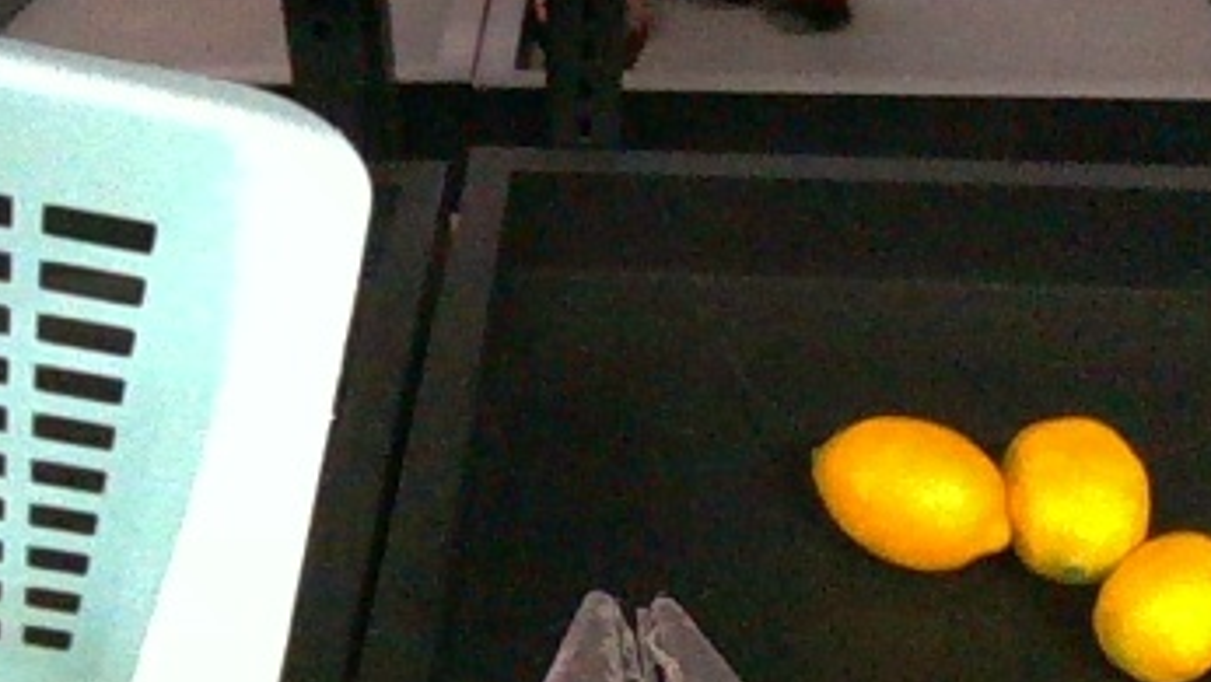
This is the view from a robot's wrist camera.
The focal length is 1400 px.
Q: Measured side to side, is the lemon at (908, 484) larger than 4cm?
A: Yep.
Q: Find the depth of the lemon at (908, 484). Roughly is fine. Tell me briefly.
A: 63cm from the camera.
